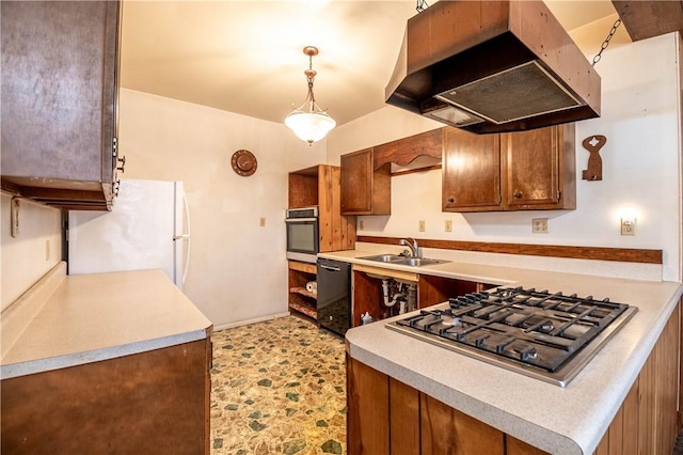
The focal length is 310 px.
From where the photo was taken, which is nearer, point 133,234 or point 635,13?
point 635,13

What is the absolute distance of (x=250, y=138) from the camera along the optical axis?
149 inches

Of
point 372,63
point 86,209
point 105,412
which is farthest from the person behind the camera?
point 372,63

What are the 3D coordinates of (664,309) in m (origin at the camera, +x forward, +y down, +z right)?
(1.26, 0.33, 1.30)

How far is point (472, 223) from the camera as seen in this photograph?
272cm

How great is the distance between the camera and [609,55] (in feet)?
6.44

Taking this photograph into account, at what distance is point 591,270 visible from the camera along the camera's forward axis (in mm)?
2041

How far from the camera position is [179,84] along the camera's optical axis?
9.59 ft

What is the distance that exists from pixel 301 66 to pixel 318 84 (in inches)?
14.1

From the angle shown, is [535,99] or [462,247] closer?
[535,99]

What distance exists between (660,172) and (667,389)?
115cm

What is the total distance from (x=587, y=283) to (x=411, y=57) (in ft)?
5.47

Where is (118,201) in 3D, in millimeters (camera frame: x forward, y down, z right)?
(2322, -193, -1643)

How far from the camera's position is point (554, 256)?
7.24 ft

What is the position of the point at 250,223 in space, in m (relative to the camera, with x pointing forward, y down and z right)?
(3.80, -0.05, -1.10)

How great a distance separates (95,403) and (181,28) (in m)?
2.19

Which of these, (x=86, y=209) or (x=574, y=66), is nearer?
(x=574, y=66)

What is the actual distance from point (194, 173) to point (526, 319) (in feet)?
10.9

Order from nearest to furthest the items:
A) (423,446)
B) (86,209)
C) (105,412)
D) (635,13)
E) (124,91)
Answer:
(423,446)
(105,412)
(635,13)
(86,209)
(124,91)

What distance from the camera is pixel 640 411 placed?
0.98m

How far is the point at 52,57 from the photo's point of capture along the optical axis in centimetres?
71

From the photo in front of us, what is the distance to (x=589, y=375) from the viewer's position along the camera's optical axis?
72cm

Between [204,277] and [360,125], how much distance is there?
2.53 m
